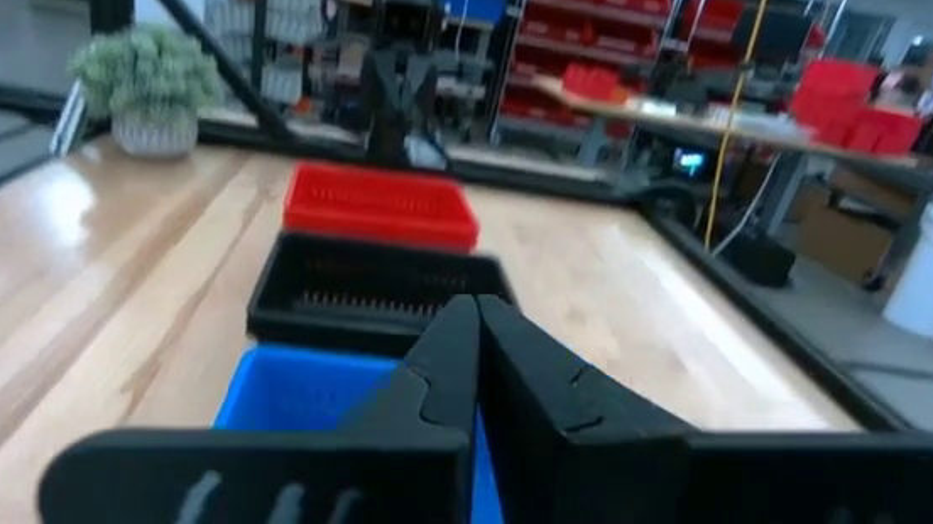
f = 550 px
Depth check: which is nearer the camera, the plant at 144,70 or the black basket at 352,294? the black basket
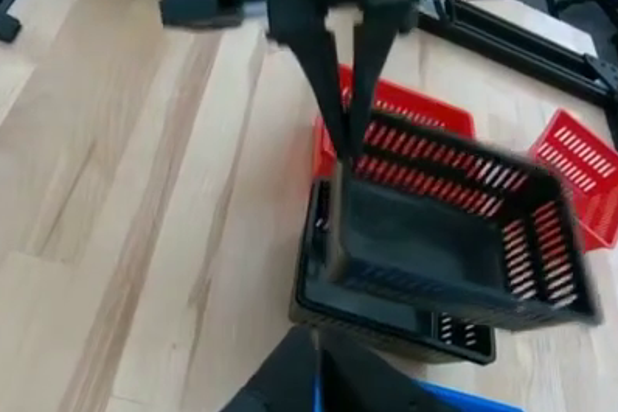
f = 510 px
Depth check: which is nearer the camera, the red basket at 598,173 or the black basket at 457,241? the black basket
